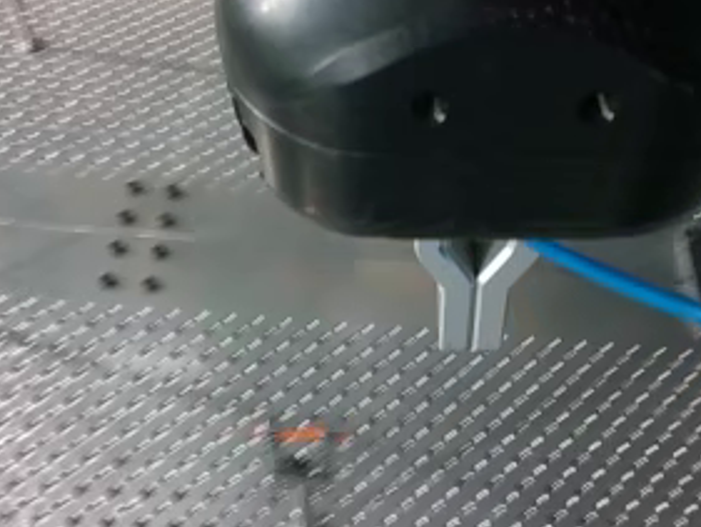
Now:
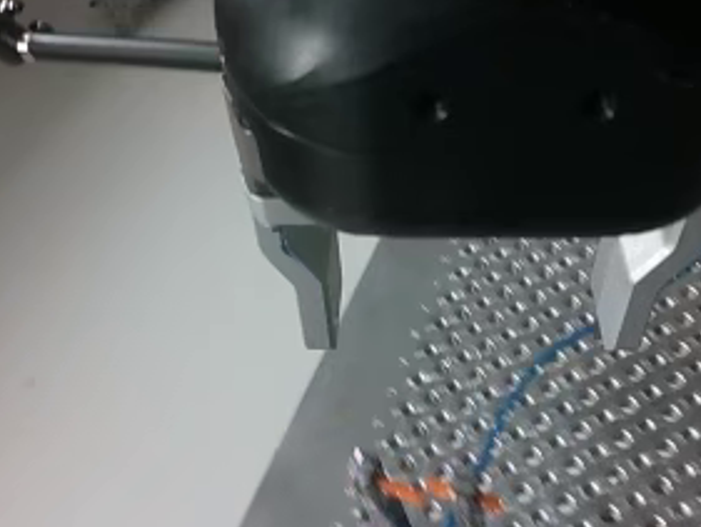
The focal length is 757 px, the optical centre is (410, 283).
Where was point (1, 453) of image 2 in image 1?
out of view
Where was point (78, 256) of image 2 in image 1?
out of view
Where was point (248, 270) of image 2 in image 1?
out of view
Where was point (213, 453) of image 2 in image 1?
out of view
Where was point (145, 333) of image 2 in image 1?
out of view
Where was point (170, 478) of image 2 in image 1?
out of view
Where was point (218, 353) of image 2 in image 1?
out of view
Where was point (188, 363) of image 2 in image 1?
out of view
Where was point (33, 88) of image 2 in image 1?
out of view
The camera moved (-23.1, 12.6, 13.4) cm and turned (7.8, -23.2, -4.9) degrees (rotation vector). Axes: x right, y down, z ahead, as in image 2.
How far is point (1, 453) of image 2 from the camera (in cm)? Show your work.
Match in image 1: out of view, so can't triangulate
Depth by eye ≈ 129.1 cm
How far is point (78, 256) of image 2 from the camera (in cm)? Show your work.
Match in image 1: out of view, so can't triangulate
Depth by eye ≈ 159.4 cm
